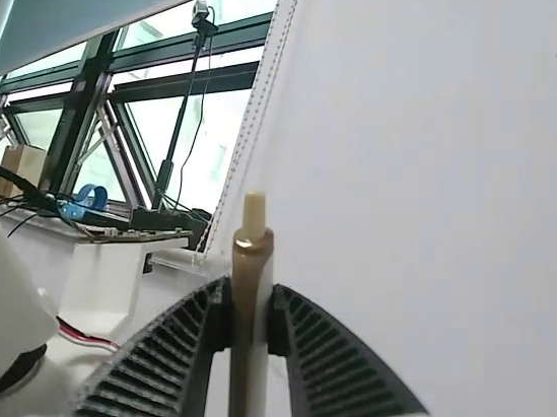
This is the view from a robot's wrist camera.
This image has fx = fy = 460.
Prompt: From where the camera stands, is the slim pen at (250, 250) or the spot at (117, 386) closer?
Response: The spot at (117, 386) sits closer.

Prompt: Say which is nearer to the lens: the spot at (494, 96) or the spot at (97, 182).
Response: Closer: the spot at (494, 96)

Prompt: which is deeper the spot at (470, 345) or the spot at (333, 272)
Response: I think the spot at (333, 272).

Prompt: Tell me the depth offset from the spot at (342, 180) to the spot at (135, 112).
Response: Approximately 28.1 inches.

